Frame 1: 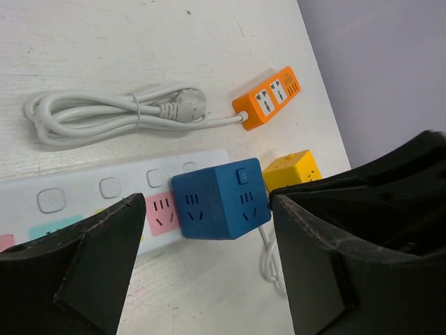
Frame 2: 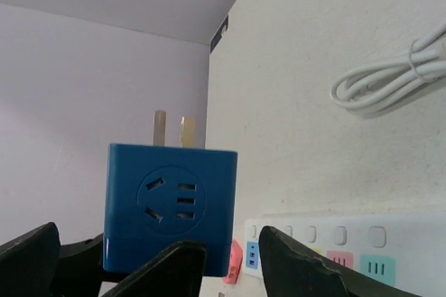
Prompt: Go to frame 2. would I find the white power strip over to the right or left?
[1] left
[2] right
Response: 2

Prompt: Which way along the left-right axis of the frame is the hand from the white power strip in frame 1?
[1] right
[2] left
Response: 1

